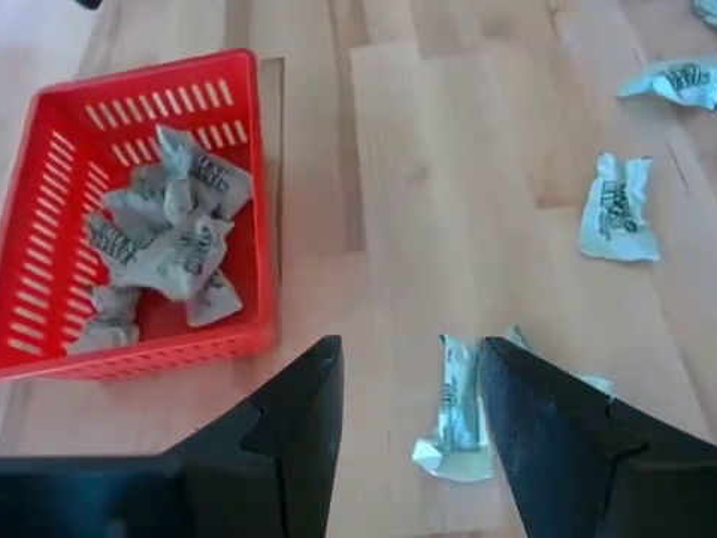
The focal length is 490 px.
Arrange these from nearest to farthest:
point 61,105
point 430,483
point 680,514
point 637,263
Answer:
point 680,514, point 430,483, point 637,263, point 61,105

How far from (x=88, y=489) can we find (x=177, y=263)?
20.0 centimetres

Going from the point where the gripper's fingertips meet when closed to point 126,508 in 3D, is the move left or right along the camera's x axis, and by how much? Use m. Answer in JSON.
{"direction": "left", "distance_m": 0.030}

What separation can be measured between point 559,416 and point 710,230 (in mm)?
214

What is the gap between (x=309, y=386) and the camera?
7.9 centimetres

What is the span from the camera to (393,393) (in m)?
0.21

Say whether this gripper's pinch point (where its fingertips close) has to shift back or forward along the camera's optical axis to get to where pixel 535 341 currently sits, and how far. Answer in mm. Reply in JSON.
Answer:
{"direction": "forward", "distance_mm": 103}

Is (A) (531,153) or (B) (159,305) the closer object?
(B) (159,305)

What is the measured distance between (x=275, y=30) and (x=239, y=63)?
0.365ft

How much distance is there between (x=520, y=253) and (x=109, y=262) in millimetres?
199

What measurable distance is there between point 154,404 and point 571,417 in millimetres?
199

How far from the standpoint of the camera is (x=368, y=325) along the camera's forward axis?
0.23 metres

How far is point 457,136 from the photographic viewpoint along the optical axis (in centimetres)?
27.1

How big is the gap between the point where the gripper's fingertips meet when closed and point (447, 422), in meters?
0.10

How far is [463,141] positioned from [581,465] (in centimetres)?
22.9

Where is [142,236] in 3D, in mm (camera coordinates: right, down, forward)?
(-111, -16, 251)

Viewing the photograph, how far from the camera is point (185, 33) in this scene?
342 millimetres

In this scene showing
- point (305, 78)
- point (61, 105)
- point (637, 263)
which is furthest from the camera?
point (305, 78)

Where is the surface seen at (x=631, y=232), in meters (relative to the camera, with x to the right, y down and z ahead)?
(0.129, -0.017, 0.225)

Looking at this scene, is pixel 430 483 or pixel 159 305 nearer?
pixel 430 483

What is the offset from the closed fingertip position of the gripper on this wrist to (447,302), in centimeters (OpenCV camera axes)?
(2.9, -0.4, 11.7)

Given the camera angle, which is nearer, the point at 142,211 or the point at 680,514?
the point at 680,514

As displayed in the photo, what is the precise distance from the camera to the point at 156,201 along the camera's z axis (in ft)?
0.82

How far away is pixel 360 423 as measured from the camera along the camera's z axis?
0.673 ft

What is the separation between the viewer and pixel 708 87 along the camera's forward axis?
0.832 ft

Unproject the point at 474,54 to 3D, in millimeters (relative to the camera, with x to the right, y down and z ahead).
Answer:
(72, -134, 300)

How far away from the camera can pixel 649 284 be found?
21.8 cm
